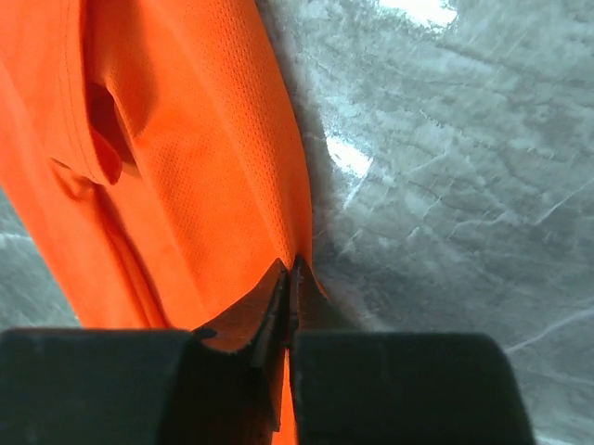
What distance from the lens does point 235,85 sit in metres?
0.115

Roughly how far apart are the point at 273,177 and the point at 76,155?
3.85 inches

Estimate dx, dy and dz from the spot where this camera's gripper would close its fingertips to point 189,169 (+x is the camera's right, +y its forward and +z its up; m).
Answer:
(-0.042, 0.003, 0.040)

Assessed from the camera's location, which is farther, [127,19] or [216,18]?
[127,19]

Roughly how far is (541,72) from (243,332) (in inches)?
3.71

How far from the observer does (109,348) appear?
3.3 cm

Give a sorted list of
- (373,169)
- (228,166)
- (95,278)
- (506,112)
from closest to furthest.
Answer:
(506,112), (373,169), (228,166), (95,278)

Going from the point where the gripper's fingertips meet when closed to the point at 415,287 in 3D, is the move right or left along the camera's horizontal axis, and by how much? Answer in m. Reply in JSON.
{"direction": "right", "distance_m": 0.045}

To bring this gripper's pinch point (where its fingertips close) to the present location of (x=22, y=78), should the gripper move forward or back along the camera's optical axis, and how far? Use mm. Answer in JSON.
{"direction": "forward", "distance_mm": 31}

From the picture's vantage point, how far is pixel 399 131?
0.368 feet

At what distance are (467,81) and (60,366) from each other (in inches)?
4.17

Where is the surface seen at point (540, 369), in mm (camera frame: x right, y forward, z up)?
(78, 119, -49)

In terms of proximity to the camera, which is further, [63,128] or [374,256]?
[63,128]

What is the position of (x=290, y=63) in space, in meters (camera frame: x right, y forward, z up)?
(-0.005, 0.121, 0.052)

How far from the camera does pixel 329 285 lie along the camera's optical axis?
149mm

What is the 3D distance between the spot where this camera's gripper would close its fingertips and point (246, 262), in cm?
2.3

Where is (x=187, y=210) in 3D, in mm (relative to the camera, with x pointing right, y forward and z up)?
(-51, 159, 4)

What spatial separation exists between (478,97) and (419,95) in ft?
0.051

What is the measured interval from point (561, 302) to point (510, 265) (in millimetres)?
18

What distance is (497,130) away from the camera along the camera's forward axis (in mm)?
99

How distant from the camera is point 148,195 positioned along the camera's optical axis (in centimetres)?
17.7

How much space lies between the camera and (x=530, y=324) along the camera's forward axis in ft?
0.378

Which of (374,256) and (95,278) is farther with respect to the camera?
(95,278)

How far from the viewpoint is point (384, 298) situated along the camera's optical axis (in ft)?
0.456

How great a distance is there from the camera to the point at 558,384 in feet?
0.388

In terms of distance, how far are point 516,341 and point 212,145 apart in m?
0.130

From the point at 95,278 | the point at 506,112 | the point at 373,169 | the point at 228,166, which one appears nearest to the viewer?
the point at 506,112
